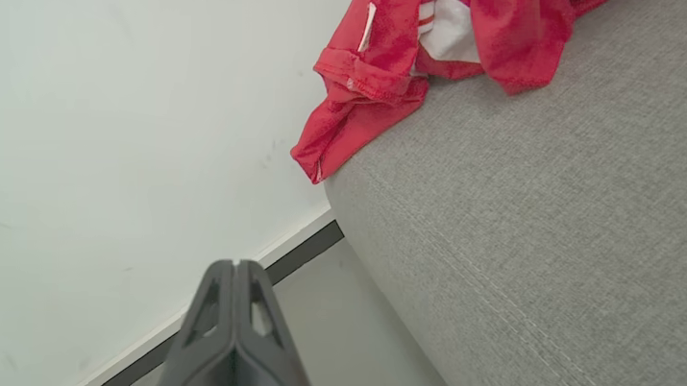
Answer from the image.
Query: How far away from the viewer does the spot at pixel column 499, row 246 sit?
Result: 252 mm
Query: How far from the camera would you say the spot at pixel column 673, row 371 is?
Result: 179 mm
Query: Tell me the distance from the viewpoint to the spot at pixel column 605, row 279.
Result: 209 mm
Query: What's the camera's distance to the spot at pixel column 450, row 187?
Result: 292 mm
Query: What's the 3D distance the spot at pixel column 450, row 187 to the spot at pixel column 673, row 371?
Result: 141 mm
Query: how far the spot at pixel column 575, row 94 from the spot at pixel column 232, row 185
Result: 530 mm
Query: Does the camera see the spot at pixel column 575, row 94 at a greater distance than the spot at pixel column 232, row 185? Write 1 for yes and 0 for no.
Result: 0
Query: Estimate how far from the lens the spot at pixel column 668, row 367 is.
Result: 181 mm
